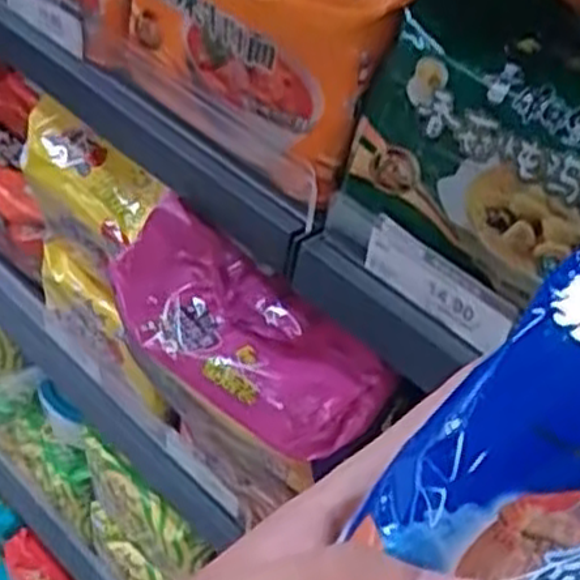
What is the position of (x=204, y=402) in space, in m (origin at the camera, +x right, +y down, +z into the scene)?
(-0.058, 0.077, 0.618)

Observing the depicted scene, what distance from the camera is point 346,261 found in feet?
1.91

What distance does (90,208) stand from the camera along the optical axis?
744mm

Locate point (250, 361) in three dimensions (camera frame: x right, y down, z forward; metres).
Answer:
(-0.026, 0.046, 0.586)

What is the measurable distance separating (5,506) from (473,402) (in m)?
1.38

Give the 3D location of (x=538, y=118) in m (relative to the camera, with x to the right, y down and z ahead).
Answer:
(0.120, -0.082, 0.455)

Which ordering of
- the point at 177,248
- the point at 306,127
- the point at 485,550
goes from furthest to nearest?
the point at 177,248, the point at 306,127, the point at 485,550

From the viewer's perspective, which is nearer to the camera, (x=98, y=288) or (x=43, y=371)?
(x=98, y=288)

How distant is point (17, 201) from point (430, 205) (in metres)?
0.59

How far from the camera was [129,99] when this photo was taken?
2.281ft

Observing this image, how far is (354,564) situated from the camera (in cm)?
18.7

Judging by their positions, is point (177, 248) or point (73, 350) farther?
point (73, 350)

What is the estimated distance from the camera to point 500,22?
1.662 feet

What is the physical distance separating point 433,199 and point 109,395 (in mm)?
535

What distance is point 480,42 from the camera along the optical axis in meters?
0.49

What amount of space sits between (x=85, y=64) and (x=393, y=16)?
27.6cm

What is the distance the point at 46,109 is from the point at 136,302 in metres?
0.22

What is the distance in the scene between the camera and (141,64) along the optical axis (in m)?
0.64

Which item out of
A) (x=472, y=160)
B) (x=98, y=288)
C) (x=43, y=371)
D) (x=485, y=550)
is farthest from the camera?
(x=43, y=371)

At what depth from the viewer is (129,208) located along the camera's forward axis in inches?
28.59

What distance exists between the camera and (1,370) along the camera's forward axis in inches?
46.67

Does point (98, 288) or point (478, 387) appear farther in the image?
point (98, 288)

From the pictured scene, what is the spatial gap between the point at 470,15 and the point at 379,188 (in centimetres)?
10.3
